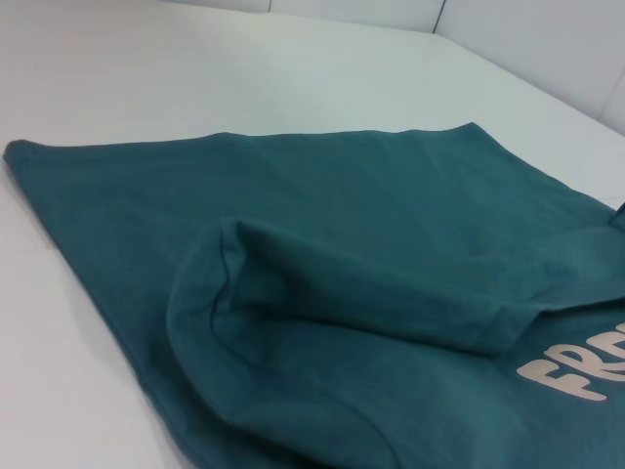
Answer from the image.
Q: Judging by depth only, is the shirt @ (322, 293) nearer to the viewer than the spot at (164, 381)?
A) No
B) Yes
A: A
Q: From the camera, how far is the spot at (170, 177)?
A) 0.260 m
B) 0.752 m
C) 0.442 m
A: C
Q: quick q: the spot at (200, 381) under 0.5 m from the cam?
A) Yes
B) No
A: A
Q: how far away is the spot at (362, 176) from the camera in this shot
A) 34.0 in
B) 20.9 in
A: B
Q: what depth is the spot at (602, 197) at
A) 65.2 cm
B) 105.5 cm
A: A
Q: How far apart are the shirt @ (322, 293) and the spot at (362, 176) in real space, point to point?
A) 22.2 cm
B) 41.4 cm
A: A
